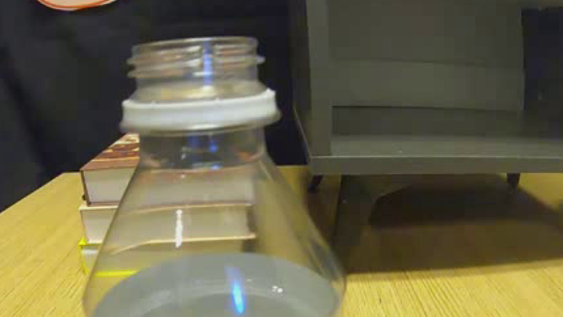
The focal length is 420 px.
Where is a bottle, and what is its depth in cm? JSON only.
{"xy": [215, 287], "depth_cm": 8.6}
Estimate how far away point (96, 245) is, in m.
0.398
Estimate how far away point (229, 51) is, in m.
0.085
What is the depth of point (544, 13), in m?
0.391
